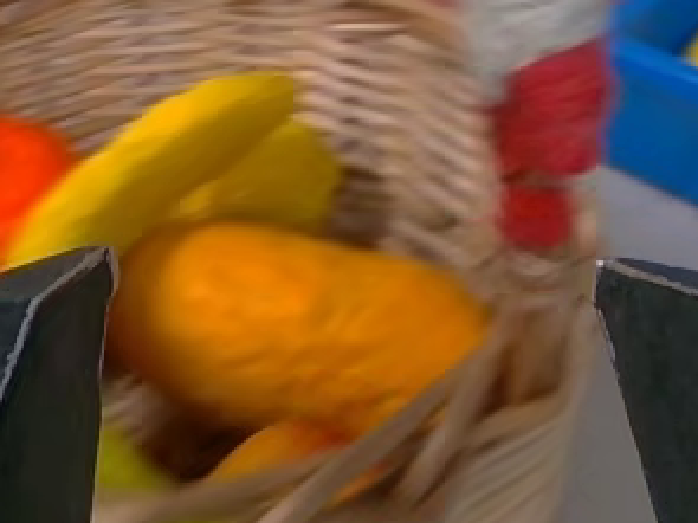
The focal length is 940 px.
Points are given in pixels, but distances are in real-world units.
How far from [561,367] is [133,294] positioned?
0.390 feet

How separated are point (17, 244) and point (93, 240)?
18mm

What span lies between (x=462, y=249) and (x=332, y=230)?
0.052m

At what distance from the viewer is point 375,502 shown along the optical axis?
15.7 centimetres

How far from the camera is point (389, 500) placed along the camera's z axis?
15.7cm

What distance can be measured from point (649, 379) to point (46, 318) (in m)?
0.057

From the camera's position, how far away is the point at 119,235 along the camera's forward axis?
0.766 feet

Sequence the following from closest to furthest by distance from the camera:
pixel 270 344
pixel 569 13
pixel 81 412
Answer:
pixel 81 412, pixel 569 13, pixel 270 344

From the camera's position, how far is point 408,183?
0.287 metres

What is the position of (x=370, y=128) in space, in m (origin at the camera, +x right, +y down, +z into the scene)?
(0.006, -0.042, 0.293)

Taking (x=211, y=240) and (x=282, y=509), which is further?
(x=211, y=240)

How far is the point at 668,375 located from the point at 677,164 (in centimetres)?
29.9

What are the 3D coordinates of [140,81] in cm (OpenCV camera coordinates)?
(-6.8, -5.9, 30.1)

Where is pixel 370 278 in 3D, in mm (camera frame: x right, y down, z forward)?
(5, 4, 233)

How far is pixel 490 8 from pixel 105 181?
0.128 metres

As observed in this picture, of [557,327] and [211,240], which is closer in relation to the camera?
[557,327]

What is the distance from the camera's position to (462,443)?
16.3cm

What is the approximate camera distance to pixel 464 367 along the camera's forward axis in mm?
167

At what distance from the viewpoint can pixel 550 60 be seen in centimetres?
13.1

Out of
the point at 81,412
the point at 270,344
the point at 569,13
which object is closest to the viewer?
the point at 81,412

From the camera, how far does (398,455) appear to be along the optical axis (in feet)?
0.527

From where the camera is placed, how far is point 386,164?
0.292 m
